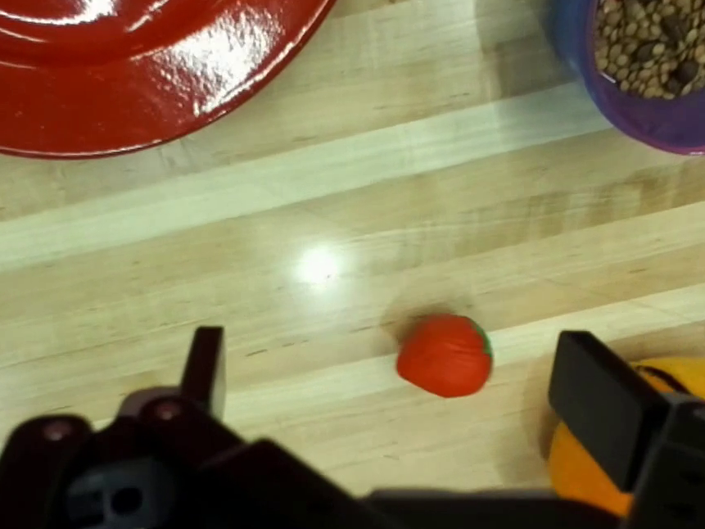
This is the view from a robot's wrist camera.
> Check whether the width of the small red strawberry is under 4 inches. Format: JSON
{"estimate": true}
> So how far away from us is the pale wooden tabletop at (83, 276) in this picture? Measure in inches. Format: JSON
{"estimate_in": 12.2}
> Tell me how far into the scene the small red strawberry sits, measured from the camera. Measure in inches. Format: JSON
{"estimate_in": 12.1}
